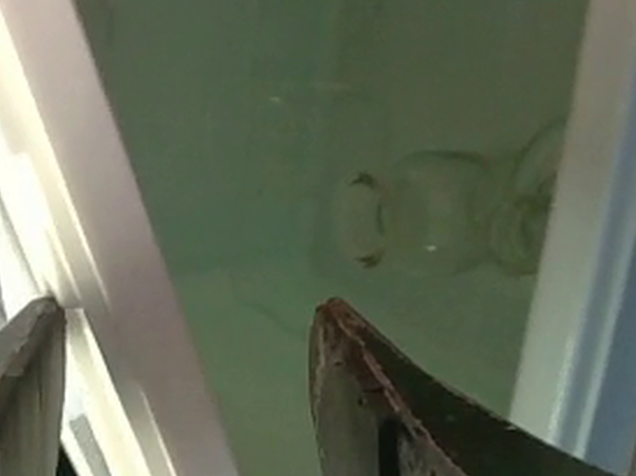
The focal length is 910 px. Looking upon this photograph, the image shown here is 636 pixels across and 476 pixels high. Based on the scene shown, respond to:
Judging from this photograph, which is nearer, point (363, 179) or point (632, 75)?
point (632, 75)

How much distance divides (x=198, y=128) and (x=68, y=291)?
0.302m

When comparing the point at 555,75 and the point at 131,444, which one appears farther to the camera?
the point at 555,75

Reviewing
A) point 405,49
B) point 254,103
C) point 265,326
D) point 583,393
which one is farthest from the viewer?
point 265,326

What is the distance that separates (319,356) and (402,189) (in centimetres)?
19.6

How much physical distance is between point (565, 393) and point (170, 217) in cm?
28.7

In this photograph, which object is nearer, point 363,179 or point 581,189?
point 581,189

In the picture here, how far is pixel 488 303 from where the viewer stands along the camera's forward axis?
38.4 centimetres

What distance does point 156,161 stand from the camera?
1.410 feet

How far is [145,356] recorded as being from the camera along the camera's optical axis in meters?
0.139

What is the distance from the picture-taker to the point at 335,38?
0.445 meters

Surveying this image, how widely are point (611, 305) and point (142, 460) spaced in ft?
0.320

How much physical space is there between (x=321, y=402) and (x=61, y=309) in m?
0.042

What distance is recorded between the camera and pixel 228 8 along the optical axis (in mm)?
427

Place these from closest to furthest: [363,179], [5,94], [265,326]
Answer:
[5,94]
[363,179]
[265,326]

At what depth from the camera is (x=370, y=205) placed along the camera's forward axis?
31.9cm

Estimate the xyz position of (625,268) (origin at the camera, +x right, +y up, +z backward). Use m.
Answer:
(0.059, -0.006, -0.185)

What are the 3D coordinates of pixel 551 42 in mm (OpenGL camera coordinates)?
(86, 73, -350)

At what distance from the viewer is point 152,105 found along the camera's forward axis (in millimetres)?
421

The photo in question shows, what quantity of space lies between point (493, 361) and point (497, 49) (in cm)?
12.5

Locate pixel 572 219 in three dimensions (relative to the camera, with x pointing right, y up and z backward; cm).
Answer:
(4.7, 0.4, -17.9)

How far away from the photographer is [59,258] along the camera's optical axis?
5.56 inches

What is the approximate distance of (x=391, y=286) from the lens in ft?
1.417
